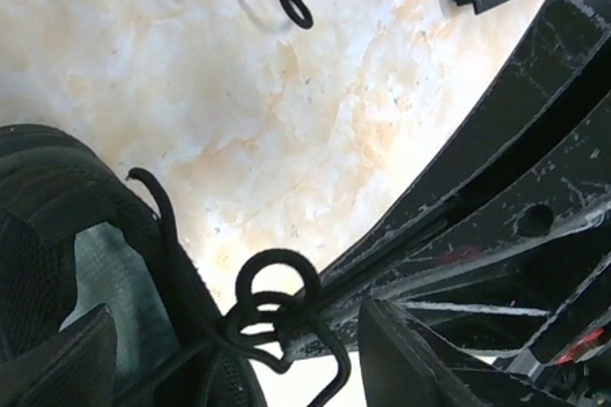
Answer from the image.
1. whats the distance gripper tips -> the shoe seen at x=22, y=242
No need to be exact.
About 58mm.
